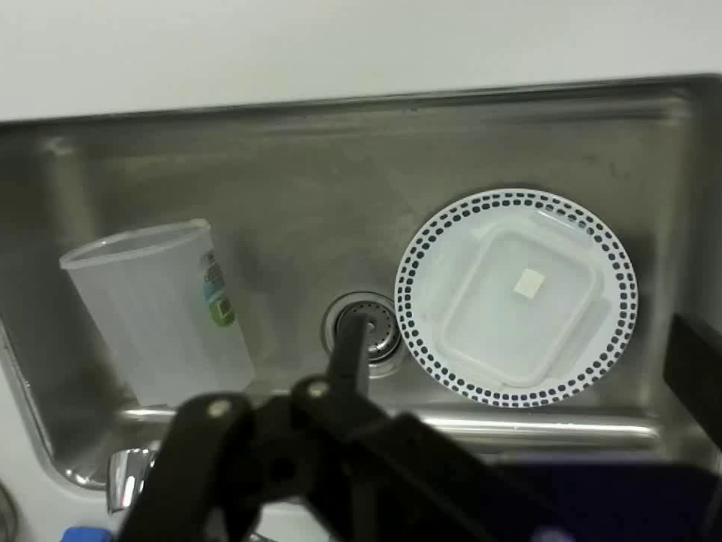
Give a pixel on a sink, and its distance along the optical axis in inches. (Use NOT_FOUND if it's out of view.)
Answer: (265, 181), 25.0 inches
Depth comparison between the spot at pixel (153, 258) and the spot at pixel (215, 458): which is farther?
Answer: The spot at pixel (153, 258).
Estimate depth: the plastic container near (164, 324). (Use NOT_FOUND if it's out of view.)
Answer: 25.7 inches.
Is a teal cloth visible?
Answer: No.
